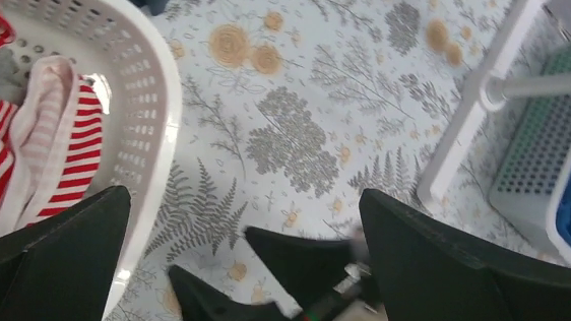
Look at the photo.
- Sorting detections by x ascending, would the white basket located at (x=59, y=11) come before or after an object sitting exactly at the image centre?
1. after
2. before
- 2
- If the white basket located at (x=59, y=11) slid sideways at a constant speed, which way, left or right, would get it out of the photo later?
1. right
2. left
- 1
